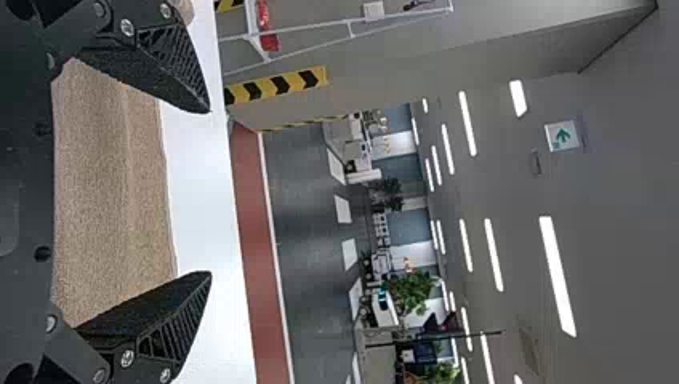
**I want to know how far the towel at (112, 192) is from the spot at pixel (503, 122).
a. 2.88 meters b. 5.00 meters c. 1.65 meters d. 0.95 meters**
b.

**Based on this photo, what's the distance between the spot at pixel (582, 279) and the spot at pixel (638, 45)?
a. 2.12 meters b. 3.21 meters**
a.

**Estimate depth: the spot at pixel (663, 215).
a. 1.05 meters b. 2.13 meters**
b.

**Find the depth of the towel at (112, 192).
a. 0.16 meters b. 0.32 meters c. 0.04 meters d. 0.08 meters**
b.

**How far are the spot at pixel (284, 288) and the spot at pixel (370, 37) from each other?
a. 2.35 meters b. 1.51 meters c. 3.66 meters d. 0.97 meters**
a.

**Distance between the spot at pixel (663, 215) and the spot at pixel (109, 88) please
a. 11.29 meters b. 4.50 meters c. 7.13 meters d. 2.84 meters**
d.

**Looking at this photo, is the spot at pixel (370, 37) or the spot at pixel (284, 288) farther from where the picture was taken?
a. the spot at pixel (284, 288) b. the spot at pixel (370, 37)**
a.

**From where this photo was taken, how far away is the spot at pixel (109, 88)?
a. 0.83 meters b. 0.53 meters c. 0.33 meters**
c.

